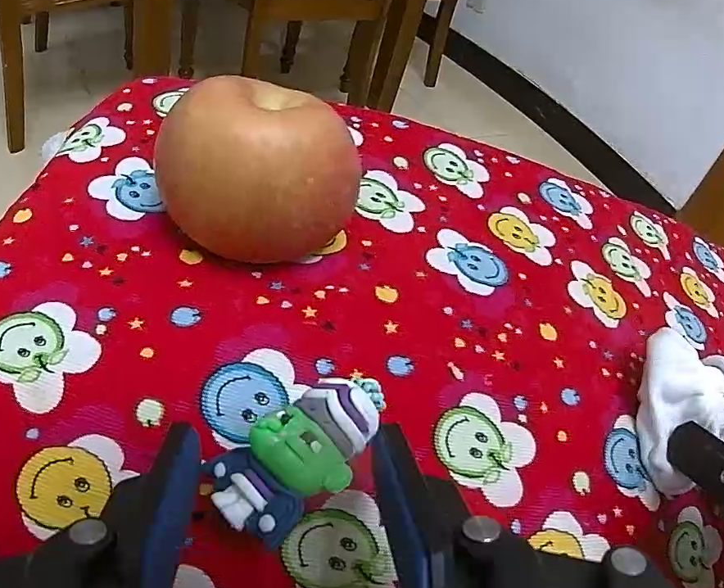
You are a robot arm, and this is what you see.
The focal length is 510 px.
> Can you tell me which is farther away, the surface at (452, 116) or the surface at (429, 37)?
the surface at (429, 37)
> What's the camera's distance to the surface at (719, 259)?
about 1.0 feet
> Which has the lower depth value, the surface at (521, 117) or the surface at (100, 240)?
the surface at (100, 240)
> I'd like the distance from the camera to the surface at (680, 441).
about 0.5 feet
